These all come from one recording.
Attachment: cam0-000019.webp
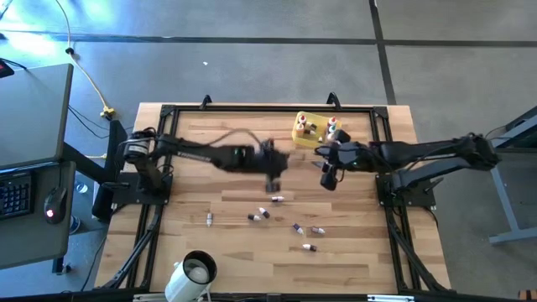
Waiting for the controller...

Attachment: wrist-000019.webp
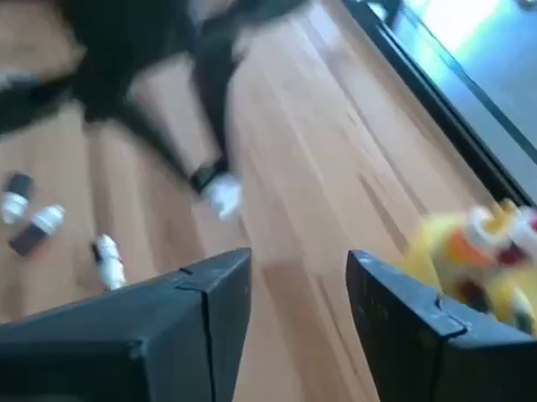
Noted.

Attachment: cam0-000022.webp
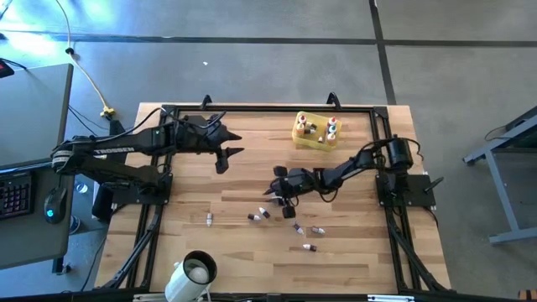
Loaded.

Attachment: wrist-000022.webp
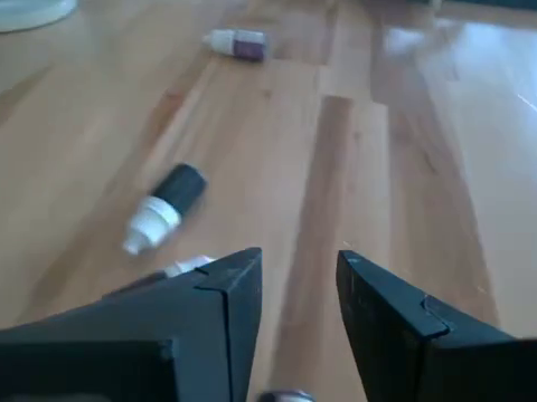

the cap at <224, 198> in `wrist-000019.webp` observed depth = 22.9 centimetres
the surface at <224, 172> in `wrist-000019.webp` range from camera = 22.9 centimetres
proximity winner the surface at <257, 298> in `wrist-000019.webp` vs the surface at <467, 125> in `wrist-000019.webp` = the surface at <257, 298> in `wrist-000019.webp`
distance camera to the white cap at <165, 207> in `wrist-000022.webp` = 16.2 centimetres
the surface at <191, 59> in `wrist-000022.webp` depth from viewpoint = 28.4 centimetres
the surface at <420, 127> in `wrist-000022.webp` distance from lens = 23.9 centimetres
